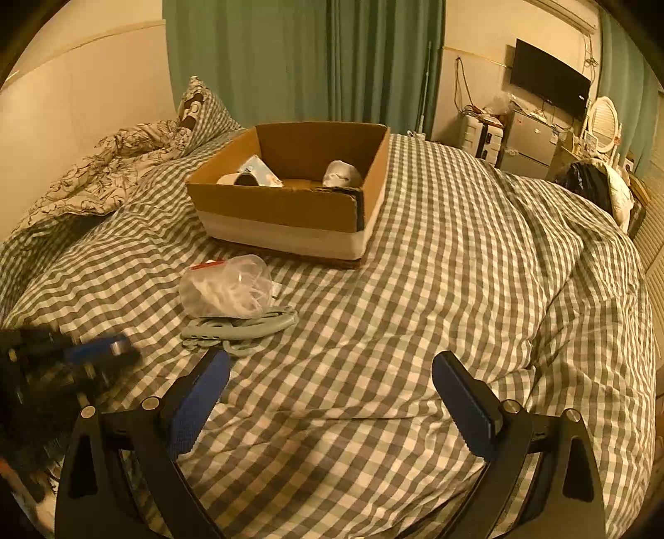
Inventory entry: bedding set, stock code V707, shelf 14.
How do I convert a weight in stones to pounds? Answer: Multiply the number of stones by 14 to get pounds.
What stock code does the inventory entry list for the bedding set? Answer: The bedding set's stock code is V707.
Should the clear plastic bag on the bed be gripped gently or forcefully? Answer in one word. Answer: Gently
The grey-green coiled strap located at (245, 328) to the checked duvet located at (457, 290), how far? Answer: 22.5 centimeters or so.
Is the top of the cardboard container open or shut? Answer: Open.
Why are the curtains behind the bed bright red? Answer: They aren't red; they're green.
